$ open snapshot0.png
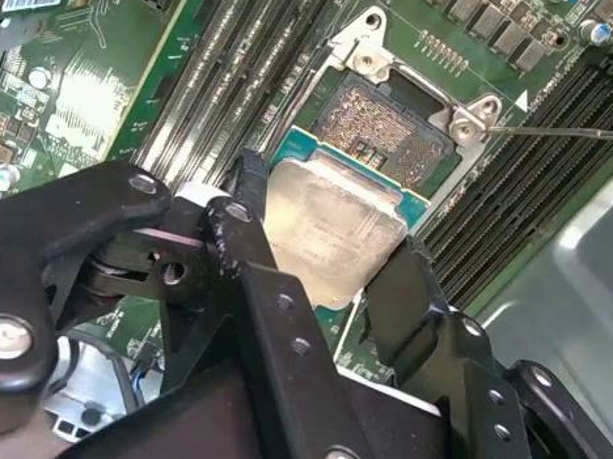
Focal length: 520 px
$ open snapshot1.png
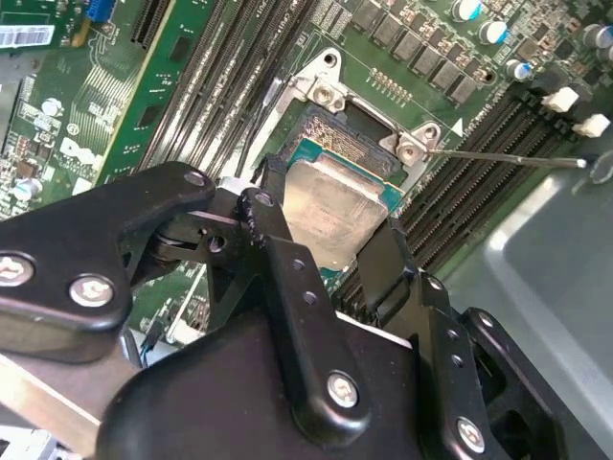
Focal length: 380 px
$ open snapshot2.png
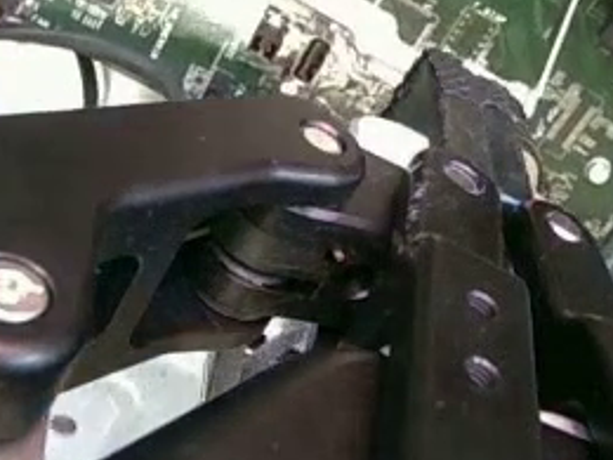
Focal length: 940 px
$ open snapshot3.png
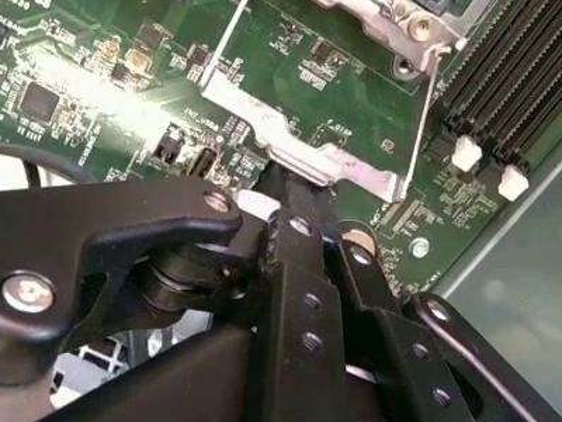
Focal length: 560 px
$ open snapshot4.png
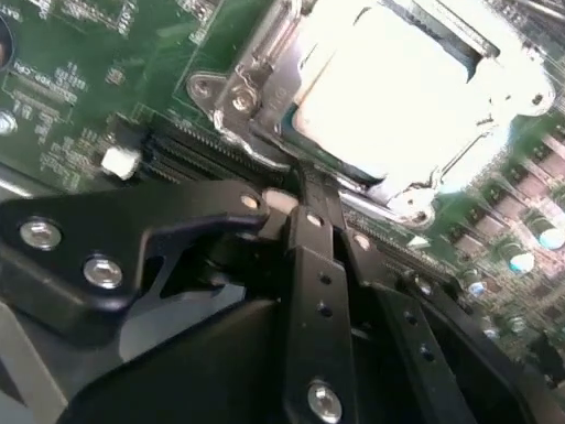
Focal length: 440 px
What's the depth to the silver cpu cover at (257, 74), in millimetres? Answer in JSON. {"value_mm": 133}
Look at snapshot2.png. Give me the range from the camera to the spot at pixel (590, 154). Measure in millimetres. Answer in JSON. {"value_mm": 263}
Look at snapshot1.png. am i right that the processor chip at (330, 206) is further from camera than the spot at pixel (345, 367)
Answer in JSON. {"value": true}
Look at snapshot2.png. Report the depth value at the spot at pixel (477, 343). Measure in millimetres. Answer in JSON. {"value_mm": 86}
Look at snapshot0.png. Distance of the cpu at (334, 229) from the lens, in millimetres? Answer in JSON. {"value_mm": 144}
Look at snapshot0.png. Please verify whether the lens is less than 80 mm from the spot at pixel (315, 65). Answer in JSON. {"value": false}
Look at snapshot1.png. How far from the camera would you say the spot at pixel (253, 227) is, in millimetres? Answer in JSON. {"value_mm": 97}
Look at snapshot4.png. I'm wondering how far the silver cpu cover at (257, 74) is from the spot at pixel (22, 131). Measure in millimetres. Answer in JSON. {"value_mm": 84}
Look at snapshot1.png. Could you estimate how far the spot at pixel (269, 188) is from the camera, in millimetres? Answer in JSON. {"value_mm": 122}
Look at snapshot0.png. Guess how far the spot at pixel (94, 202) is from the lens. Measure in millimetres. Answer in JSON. {"value_mm": 90}
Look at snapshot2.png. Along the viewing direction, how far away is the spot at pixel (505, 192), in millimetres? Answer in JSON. {"value_mm": 133}
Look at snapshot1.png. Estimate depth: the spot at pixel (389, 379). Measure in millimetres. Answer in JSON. {"value_mm": 79}
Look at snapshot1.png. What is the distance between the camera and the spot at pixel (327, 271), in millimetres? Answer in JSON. {"value_mm": 162}
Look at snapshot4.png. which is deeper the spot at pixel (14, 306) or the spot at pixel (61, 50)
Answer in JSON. {"value": "spot at pixel (61, 50)"}
